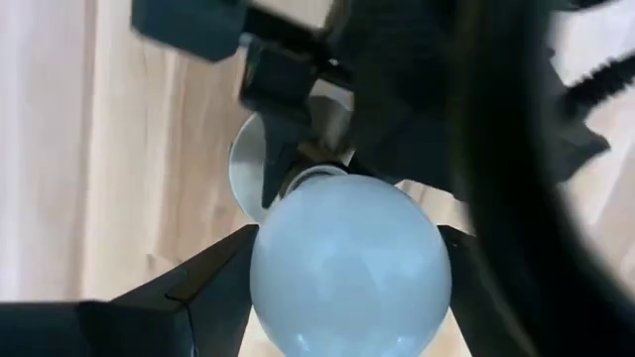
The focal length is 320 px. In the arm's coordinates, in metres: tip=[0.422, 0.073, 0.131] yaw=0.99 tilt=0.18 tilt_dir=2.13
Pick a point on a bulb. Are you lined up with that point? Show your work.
Bulb: at (351, 281)
Spot straight below the gripper: (352, 235)
Error right in the image ≈ -0.006 m
Error up in the image ≈ 0.000 m
Image right, in the arm's axes = (cos(yaw), sin(yaw)) = (cos(0.99), sin(0.99)) = (0.549, 0.836)
Image up, in the arm's axes = (-sin(yaw), cos(yaw)) = (-0.836, 0.549)
Move = error right × image right + error up × image up = -0.006 × (0.549, 0.836) + 0.000 × (-0.836, 0.549) = (-0.003, -0.005) m
New position = tip + move = (0.422, 0.073) + (-0.003, -0.005) = (0.419, 0.068) m
Length of the move = √((-0.003)² + (-0.005)²) = 0.006 m
Lined up (within 0.02 m)? 0.006 < 0.02, so yes
